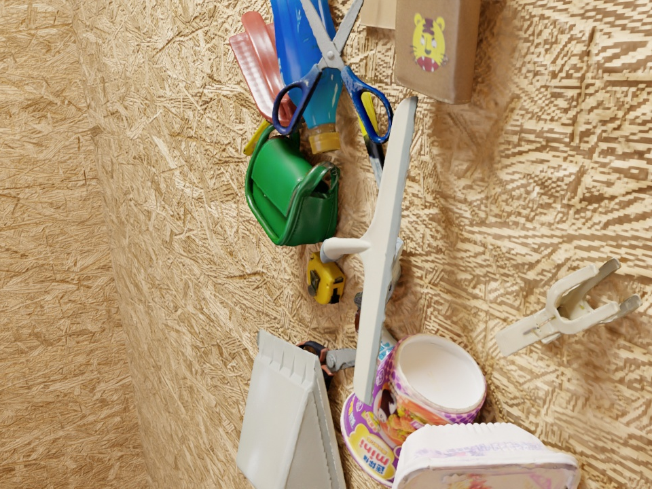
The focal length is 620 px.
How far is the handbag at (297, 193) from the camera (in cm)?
72.4
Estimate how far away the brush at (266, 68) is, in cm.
69.5
